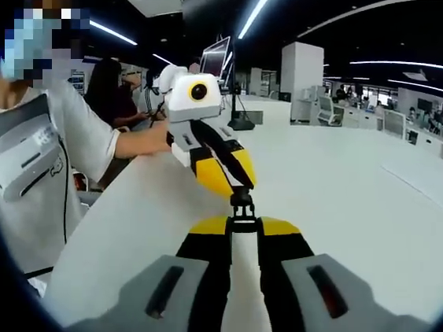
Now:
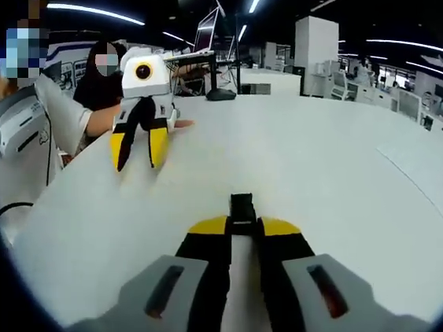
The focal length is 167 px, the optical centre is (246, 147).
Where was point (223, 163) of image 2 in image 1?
[288, 185]
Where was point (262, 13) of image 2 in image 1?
[250, 40]
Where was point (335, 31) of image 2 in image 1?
[320, 55]
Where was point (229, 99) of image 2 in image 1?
[249, 129]
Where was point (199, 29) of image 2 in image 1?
[205, 53]
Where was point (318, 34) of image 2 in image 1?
[304, 59]
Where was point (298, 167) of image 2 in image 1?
[338, 184]
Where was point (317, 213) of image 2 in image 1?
[363, 209]
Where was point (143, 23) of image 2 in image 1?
[136, 44]
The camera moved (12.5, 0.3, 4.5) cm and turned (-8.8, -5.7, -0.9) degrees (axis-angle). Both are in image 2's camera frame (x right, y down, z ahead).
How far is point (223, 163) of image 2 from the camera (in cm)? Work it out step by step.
Same point in image 1: (288, 185)
Lens distortion: small
Without the rotation = (288, 185) rotated by (8.8, 5.7, 0.9) degrees = (305, 160)
Parallax in x = 305 - 223 = 82 px
Pixels from centre = 305 - 246 = 59 px
Depth = (focal length · move right - pixels from centre · move ahead) / parallax = (167 · 12.5 - 59 · 4.5) / 82 = (2087.5 - 265.5) / 82 = 1822 / 82 = 22.2 cm
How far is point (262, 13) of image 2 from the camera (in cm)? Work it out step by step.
Same point in image 1: (250, 40)
Lens distortion: too large to triangulate
Depth by eye ≈ 393.0 cm
